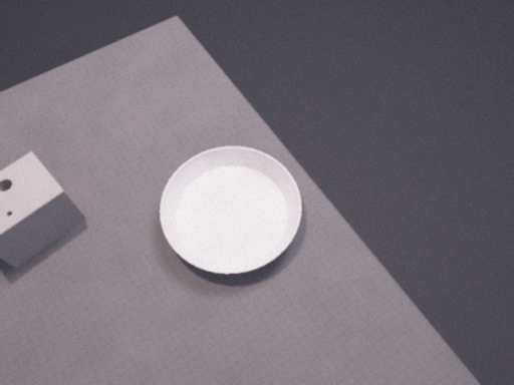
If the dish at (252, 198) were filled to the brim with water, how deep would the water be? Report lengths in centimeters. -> 2.1 cm.
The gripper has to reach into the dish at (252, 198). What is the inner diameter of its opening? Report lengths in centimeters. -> 14.7 cm.
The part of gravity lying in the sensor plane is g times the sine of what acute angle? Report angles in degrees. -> 28°.
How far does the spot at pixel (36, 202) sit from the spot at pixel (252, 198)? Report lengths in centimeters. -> 22.0 cm.
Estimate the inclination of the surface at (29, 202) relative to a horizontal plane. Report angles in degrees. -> 0°.
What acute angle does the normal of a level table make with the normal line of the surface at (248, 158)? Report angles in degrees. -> 59°.
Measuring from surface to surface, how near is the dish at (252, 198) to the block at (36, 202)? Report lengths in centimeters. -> 8.7 cm.
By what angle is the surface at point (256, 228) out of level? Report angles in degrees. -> 0°.
